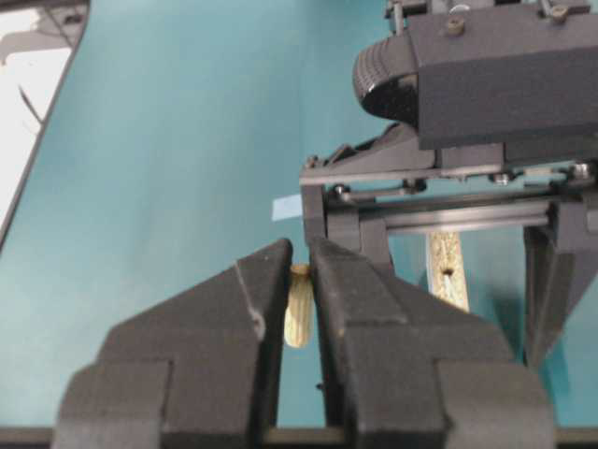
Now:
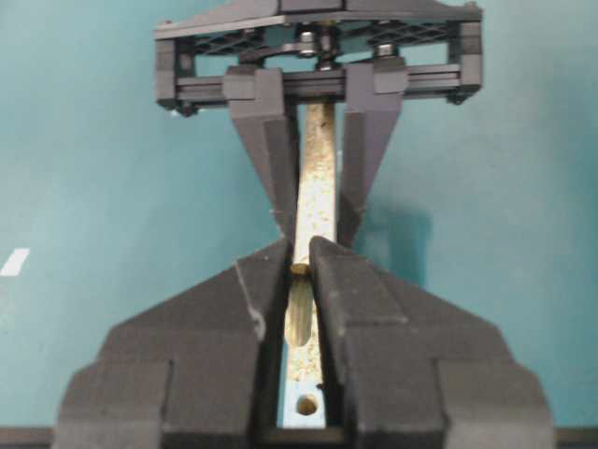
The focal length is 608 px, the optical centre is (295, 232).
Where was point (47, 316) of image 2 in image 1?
out of view
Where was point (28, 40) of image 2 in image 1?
[119, 117]
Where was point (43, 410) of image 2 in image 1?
out of view
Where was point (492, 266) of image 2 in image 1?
out of view
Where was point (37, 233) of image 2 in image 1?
hidden
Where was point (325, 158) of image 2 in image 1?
hidden
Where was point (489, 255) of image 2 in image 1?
out of view
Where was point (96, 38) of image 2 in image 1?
[187, 113]
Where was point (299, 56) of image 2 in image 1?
moved
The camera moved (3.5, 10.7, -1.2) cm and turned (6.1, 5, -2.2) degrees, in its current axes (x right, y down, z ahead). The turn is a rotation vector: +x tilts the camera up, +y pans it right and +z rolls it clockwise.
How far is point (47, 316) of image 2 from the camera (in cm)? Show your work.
In image 1: out of view, so can't triangulate
Depth by eye ≈ 30.7 cm
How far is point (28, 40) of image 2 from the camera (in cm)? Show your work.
In image 1: (119, 117)
Lens distortion: small
Corrected for the turn = (119, 117) rotated by (-6.1, -5, 2.2) degrees = (66, 173)
Shift in y = 173 − 40 = 133 px
Pixels from centre = 173 − 232 = -59 px
Depth = (focal length × move down − pixels from centre × move ahead) ÷ shift = (608 × 10.7 − (-59) × (-1.2)) ÷ 133 = (6505.6 − 70.8) ÷ 133 = 6434.8 ÷ 133 = 48.4 cm
